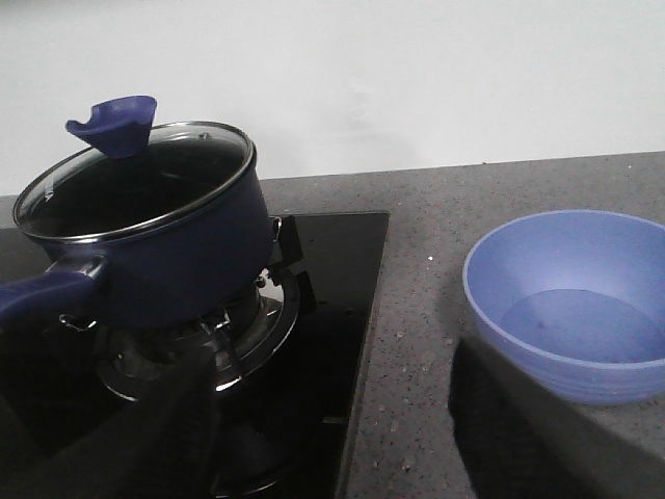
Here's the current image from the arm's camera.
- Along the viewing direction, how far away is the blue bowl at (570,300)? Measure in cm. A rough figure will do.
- The blue bowl at (570,300) appears at a camera distance of 39 centimetres.
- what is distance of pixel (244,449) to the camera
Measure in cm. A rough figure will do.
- Pixel (244,449) appears at a camera distance of 34 centimetres.
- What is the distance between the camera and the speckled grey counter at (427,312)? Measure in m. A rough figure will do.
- The speckled grey counter at (427,312) appears at a camera distance of 0.42 metres.
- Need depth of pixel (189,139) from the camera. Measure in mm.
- Looking through the camera, pixel (189,139) is about 403 millimetres away.
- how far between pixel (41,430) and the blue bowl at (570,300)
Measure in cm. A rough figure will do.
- As the crow flies, pixel (41,430) to the blue bowl at (570,300) is 41 centimetres.
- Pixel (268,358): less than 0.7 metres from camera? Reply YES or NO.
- YES
